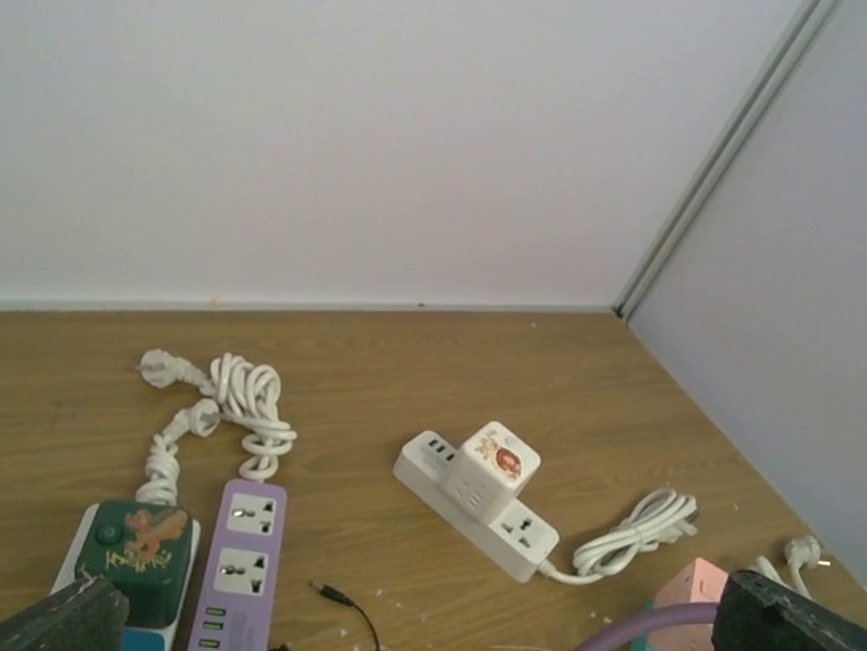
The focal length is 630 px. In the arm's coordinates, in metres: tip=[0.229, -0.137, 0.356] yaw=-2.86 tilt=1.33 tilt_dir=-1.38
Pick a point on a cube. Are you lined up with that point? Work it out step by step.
Cube: pixel (478, 508)
Going straight down, the gripper lands: below the picture
Gap right in the picture ≈ 0.157 m
Gap up in the picture ≈ 0.284 m
Picture right, in the arm's axes = (cos(yaw), sin(yaw)) = (cos(-2.86), sin(-2.86)) = (-0.961, -0.278)
Picture up, in the arm's axes = (-sin(yaw), cos(yaw)) = (0.278, -0.961)
Move = gap right × picture right + gap up × picture up = 0.157 × (-0.961, -0.278) + 0.284 × (0.278, -0.961) = (-0.072, -0.317) m
New position = tip + move = (0.229, -0.137) + (-0.072, -0.317) = (0.157, -0.454) m
Length of the move = √((-0.072)² + (-0.317)²) = 0.325 m
Lined up (within 0.02 m)? 0.325 ≥ 0.02, so no
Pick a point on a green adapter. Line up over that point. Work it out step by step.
Green adapter: pixel (137, 551)
Going straight down, the gripper lands: below the picture
Gap right in the picture ≈ -0.082 m
Gap up in the picture ≈ 0.165 m
Picture right, in the arm's axes = (cos(yaw), sin(yaw)) = (cos(-2.86), sin(-2.86)) = (-0.961, -0.278)
Picture up, in the arm's axes = (-sin(yaw), cos(yaw)) = (0.278, -0.961)
Move = gap right × picture right + gap up × picture up = -0.082 × (-0.961, -0.278) + 0.165 × (0.278, -0.961) = (0.125, -0.136) m
New position = tip + move = (0.229, -0.137) + (0.125, -0.136) = (0.354, -0.273) m
Length of the move = √(0.125² + (-0.136)²) = 0.185 m
Lined up already (within 0.02 m)? 0.185 ≥ 0.02, so no
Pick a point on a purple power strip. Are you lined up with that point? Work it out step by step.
Purple power strip: pixel (238, 587)
Going straight down, the gripper lands: below the picture
Gap right in the picture ≈ -0.021 m
Gap up in the picture ≈ 0.187 m
Picture right, in the arm's axes = (cos(yaw), sin(yaw)) = (cos(-2.86), sin(-2.86)) = (-0.961, -0.278)
Picture up, in the arm's axes = (-sin(yaw), cos(yaw)) = (0.278, -0.961)
Move = gap right × picture right + gap up × picture up = -0.021 × (-0.961, -0.278) + 0.187 × (0.278, -0.961) = (0.072, -0.174) m
New position = tip + move = (0.229, -0.137) + (0.072, -0.174) = (0.301, -0.311) m
Length of the move = √(0.072² + (-0.174)²) = 0.188 m
Lined up (within 0.02 m)? 0.188 ≥ 0.02, so no
